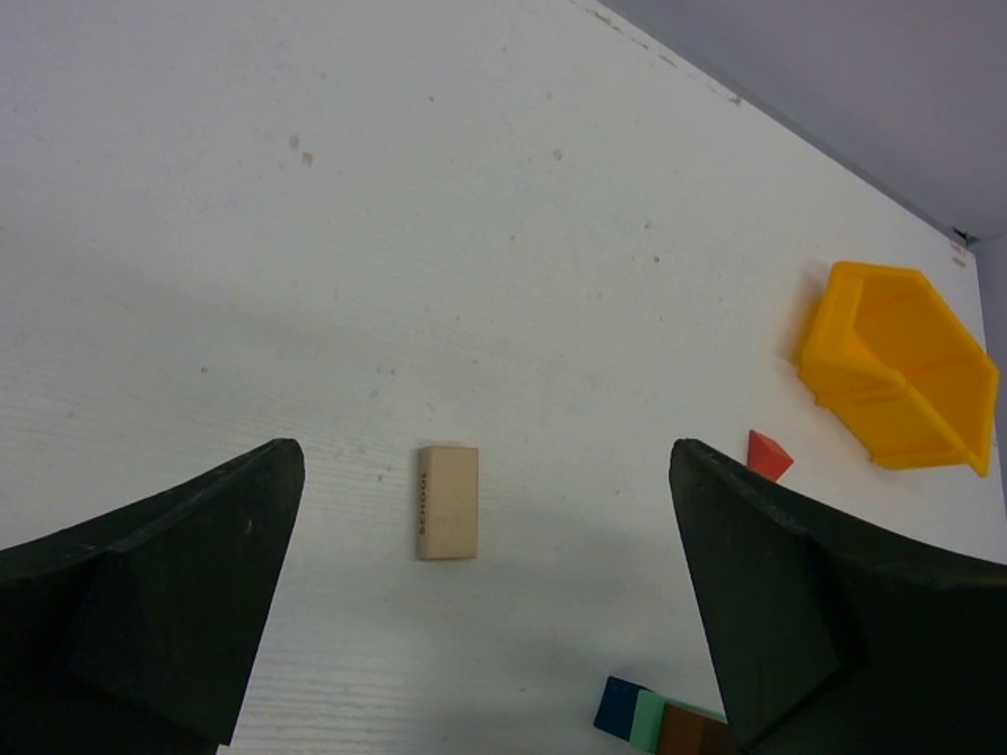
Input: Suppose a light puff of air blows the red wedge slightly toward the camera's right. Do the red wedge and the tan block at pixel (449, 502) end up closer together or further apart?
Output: further apart
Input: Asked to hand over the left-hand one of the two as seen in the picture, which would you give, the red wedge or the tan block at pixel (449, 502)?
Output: the tan block
